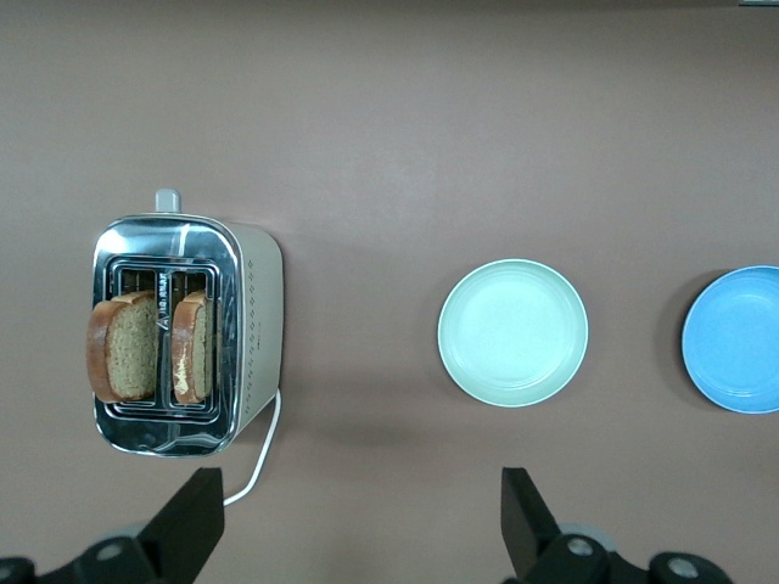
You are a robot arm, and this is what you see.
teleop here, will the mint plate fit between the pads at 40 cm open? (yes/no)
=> yes
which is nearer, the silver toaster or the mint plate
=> the silver toaster
